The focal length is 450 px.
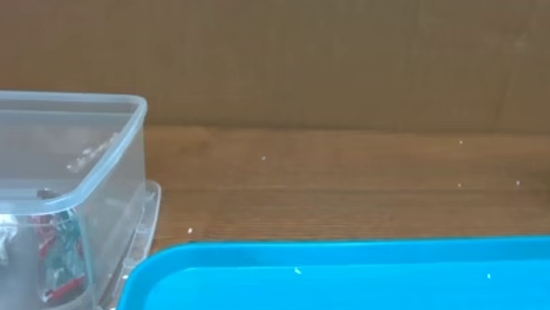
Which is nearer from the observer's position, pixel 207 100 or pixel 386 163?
pixel 386 163

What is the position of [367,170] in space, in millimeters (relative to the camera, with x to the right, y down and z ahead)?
(108, 18, 520)

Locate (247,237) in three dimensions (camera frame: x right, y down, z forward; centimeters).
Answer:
(-2.4, 7.3, 40.1)

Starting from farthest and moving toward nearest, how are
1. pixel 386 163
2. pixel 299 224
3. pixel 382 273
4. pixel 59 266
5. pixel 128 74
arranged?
pixel 128 74 > pixel 386 163 > pixel 299 224 > pixel 382 273 > pixel 59 266

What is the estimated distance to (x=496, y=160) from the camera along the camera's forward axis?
55.2 cm

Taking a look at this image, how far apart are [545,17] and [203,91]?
0.446 m

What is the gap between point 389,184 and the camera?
1.612 feet

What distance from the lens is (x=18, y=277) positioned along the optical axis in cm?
29.2

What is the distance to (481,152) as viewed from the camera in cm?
57.2

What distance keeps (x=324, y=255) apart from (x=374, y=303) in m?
0.059

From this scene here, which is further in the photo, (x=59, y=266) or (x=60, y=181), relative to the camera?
(x=60, y=181)

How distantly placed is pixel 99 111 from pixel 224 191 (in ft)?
0.465

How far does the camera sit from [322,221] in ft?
1.392

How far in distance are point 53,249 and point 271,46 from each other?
37.8 centimetres

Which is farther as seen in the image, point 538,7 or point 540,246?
point 538,7

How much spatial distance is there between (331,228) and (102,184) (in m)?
0.213

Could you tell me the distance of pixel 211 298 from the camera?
32.8cm

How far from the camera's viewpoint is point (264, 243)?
0.363m

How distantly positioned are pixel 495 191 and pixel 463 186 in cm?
3.5

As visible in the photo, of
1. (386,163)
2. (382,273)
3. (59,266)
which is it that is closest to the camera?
(59,266)

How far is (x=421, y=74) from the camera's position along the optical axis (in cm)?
59.3

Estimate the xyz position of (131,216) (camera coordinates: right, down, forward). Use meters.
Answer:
(-0.118, 0.051, 0.379)

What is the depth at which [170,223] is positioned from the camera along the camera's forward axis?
417 millimetres
